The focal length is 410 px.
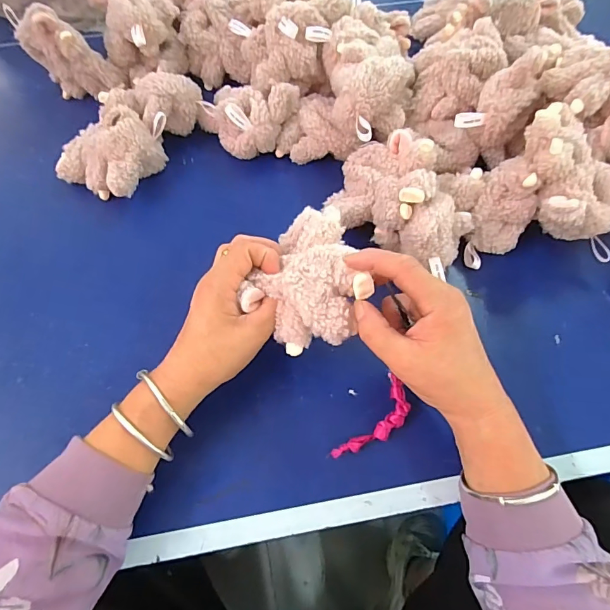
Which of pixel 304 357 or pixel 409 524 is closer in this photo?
pixel 304 357

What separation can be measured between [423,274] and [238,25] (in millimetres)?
460

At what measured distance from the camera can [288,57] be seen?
0.48 meters

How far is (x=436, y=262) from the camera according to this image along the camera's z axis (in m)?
0.39

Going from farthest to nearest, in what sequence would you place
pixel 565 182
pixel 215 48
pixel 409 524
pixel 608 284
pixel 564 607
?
1. pixel 409 524
2. pixel 215 48
3. pixel 608 284
4. pixel 565 182
5. pixel 564 607

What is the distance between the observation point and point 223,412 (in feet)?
1.15

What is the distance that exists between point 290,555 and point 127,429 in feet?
2.01

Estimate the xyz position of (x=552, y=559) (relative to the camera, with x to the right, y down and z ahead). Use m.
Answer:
(0.162, 0.166, 0.265)

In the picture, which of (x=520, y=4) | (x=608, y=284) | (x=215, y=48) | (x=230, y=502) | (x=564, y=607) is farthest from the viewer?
(x=215, y=48)

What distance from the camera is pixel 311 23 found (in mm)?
472

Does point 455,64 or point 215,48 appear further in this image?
point 215,48

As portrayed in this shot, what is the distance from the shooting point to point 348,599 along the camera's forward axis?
72.9 centimetres

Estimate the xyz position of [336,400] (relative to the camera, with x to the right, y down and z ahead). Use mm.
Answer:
(29, 87, 371)

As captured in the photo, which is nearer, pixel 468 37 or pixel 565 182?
pixel 565 182

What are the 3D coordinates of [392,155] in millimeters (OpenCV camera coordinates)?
(91, -156, 425)

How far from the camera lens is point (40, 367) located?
0.39m

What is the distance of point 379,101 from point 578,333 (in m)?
0.31

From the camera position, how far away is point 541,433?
1.156 ft

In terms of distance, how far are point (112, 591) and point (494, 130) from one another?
615 mm

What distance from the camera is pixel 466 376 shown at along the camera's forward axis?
0.28m

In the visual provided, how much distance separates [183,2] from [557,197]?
1.854 feet

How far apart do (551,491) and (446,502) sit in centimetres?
8.1

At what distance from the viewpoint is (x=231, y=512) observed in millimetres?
328
